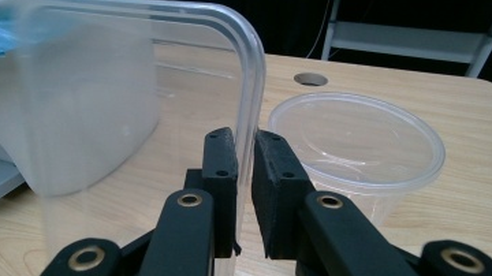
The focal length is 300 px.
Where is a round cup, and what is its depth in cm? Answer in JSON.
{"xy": [356, 125], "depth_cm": 25.0}
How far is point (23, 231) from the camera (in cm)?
23.0
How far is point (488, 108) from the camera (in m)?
0.369
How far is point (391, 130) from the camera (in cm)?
23.3
